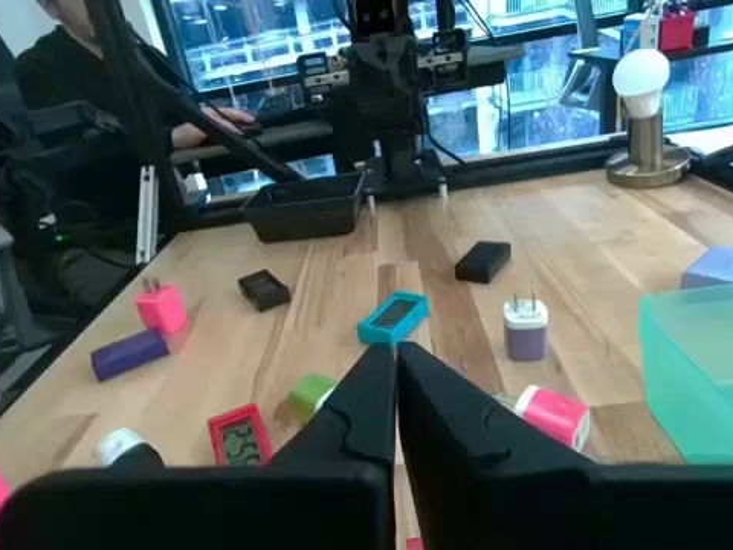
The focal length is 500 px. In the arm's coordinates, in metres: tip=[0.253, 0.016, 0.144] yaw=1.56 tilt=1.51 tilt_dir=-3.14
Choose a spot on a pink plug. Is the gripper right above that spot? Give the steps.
Pink plug: at (159, 303)
Going straight down, the gripper lands: below the image
Gap right in the image ≈ -0.226 m
Gap up in the image ≈ 0.328 m
Image right, in the arm's axes = (cos(yaw), sin(yaw)) = (cos(1.56), sin(1.56)) = (0.011, 1.000)
Image up, in the arm's axes = (-sin(yaw), cos(yaw)) = (-1.000, 0.011)
Move = gap right · image right + gap up · image up = -0.226 · (0.011, 1.000) + 0.328 · (-1.000, 0.011) = (-0.330, -0.222) m
Target = tip + move = (0.253, 0.016) + (-0.330, -0.222) = (-0.077, -0.206) m
Distance to move = √((-0.330)² + (-0.222)²) = 0.398 m
Lined up (within 0.02 m)? 0.398 ≥ 0.02, so no
